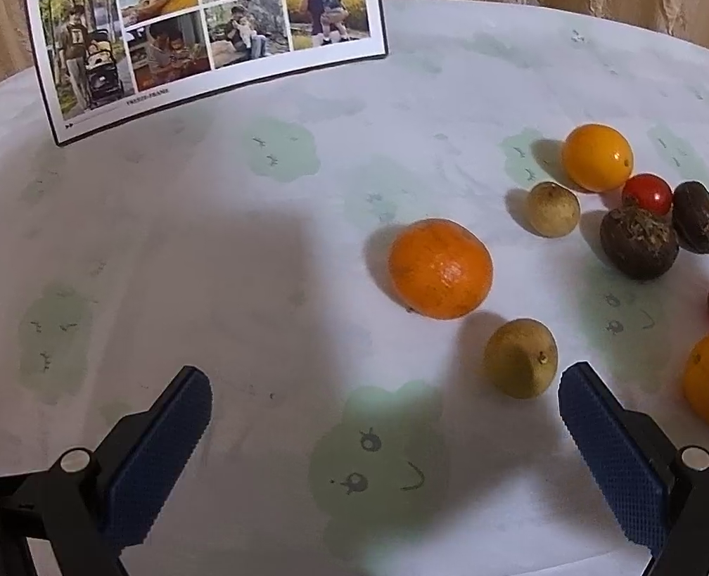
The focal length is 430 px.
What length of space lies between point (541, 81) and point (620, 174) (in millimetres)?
156

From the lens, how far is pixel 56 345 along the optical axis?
170 millimetres

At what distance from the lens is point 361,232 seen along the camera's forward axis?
0.204 meters

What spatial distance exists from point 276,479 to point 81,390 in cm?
9.5

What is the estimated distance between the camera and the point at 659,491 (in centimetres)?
5.8

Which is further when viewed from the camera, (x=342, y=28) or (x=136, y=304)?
(x=342, y=28)

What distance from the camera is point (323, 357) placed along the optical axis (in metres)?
0.164

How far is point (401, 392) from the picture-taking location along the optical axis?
152 mm

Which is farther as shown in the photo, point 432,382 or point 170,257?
point 170,257

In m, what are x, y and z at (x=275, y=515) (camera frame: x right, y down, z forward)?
(-0.027, 0.075, 0.127)

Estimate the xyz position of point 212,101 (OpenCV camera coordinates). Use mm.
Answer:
(-114, -143, 304)

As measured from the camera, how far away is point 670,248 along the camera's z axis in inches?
6.36

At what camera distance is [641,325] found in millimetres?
159

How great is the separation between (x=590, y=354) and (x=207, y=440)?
0.150 m

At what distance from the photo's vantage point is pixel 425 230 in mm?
156

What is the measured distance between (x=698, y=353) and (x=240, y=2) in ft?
1.207

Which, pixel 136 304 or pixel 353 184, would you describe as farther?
pixel 353 184

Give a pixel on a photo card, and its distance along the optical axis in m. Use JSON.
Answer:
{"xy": [209, 24], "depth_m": 0.280}
